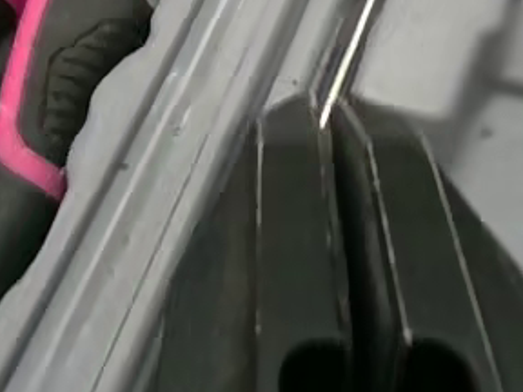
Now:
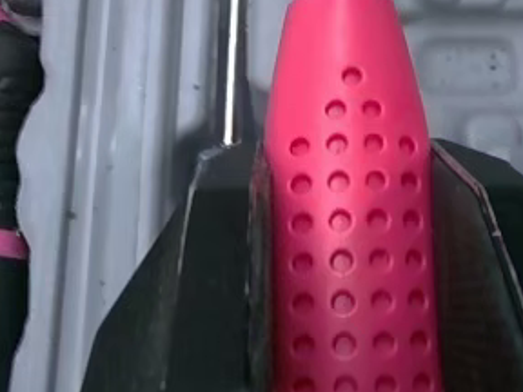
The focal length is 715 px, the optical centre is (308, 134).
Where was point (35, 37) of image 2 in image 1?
[152, 4]
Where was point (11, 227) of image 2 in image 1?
[58, 163]
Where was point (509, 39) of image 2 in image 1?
out of view
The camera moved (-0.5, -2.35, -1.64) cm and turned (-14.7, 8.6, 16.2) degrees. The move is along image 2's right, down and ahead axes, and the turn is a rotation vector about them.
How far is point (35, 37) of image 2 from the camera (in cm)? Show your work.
Same point in image 1: (152, 4)
Lens distortion: small
With the camera's turn undone = (152, 4) rotated by (14.7, -8.6, -16.2) degrees = (-44, -136)
Shift in y = -136 - 37 = -173 px
Pixels from centre = -136 - 134 = -270 px
Depth = (focal length · move down - pixels from centre · move ahead) / shift = (715 · (-2.35) - (-270) · (-1.64)) / (-173) = (-1680.25 - 442.8) / (-173) = -2123.05 / (-173) = 12.3 cm
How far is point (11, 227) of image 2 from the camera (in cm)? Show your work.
Same point in image 1: (58, 163)
Lens distortion: small
With the camera's turn undone = (58, 163) rotated by (14.7, -8.6, -16.2) degrees = (-79, 66)
Shift in y = 66 - 227 = -161 px
Pixels from centre = 66 - 134 = -68 px
Depth = (focal length · move down - pixels from centre · move ahead) / shift = (715 · (-2.35) - (-68) · (-1.64)) / (-161) = (-1680.25 - 111.52) / (-161) = -1791.77 / (-161) = 11.1 cm
